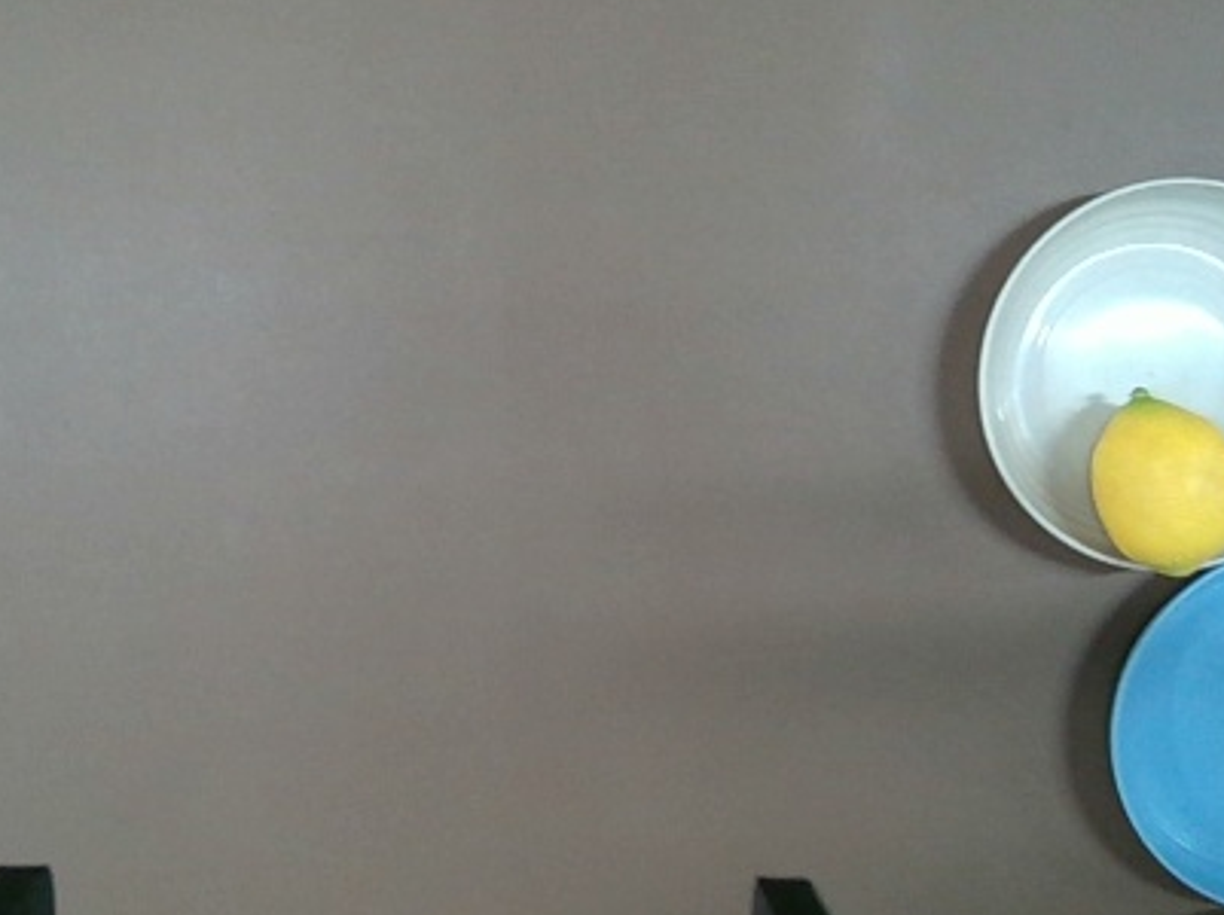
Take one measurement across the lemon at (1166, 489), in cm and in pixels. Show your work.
Physical span ~ 7.4 cm
Opposite edges: (1136, 558), (1199, 416)
Span in pixels = sqrt((1199 - 1136)**2 + (558 - 416)**2) = 155 px
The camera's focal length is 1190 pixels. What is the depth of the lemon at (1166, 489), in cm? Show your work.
Depth = focal length * physical span / span in pixels = 1190 * 7.4 / 155 = 56.8 cm
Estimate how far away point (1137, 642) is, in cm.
62.7
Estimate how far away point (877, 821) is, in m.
0.636
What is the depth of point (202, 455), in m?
0.621
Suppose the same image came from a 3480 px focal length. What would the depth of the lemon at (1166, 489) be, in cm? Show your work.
Depth = focal length * physical span / span in pixels = 3480 * 7.4 / 155 = 166.1 cm
